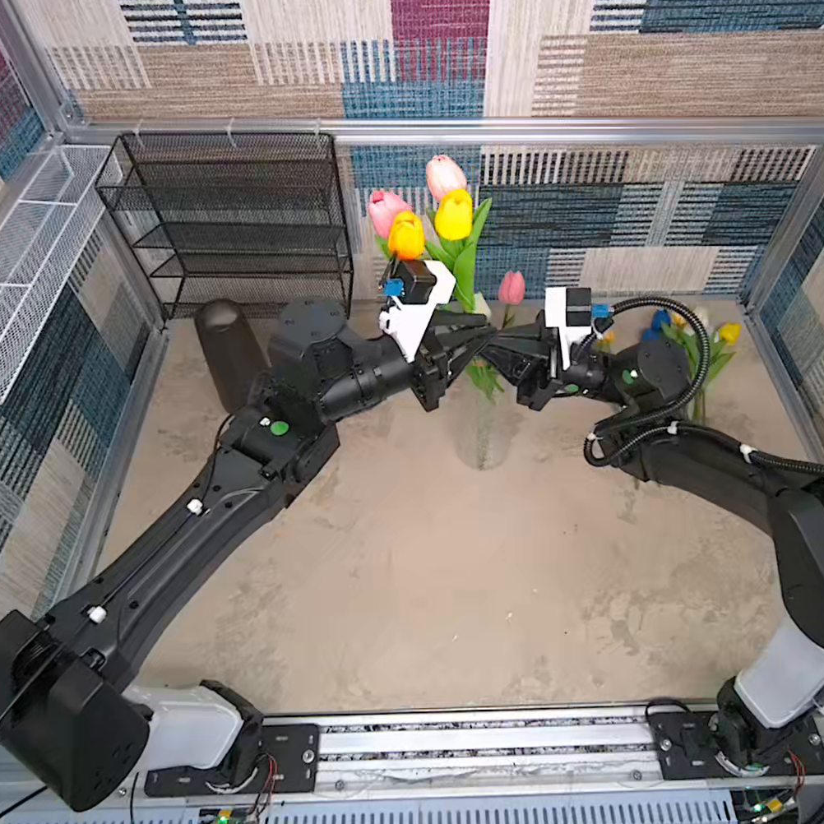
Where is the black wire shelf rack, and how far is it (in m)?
(254, 222), 1.130 m
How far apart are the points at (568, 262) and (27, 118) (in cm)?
92.5
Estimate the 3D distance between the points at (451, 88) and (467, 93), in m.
0.026
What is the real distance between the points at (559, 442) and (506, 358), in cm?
36.4
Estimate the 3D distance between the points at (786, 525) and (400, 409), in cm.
68.5
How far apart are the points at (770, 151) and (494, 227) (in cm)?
47.6
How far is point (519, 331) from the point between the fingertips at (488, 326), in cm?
5.3
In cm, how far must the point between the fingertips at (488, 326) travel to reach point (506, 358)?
8.4
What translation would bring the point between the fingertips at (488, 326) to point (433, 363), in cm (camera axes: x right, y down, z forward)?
-5.8, 4.0, -6.7
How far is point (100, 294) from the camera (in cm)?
107.3
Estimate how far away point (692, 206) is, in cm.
113.5
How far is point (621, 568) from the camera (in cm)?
90.3
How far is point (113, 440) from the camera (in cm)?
109.4
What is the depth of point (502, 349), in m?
0.689
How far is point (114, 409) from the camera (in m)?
1.116
